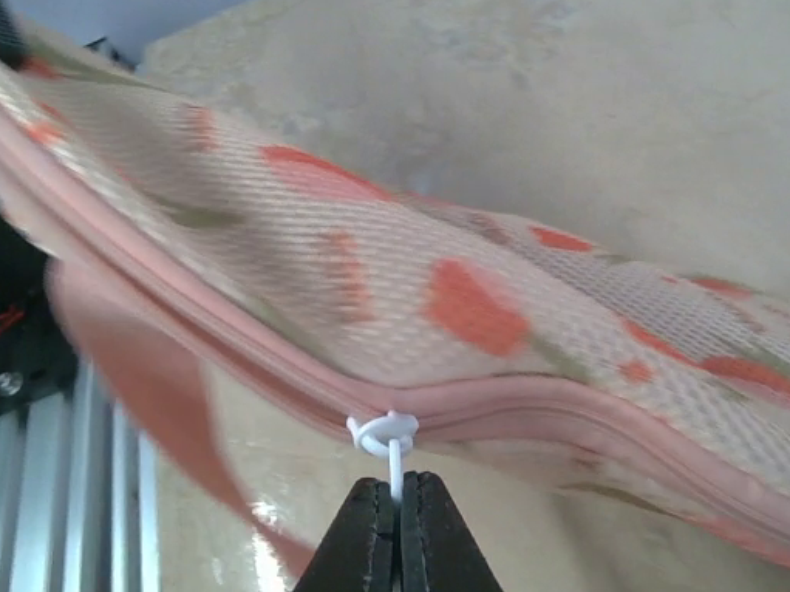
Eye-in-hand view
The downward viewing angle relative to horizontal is 52 degrees.
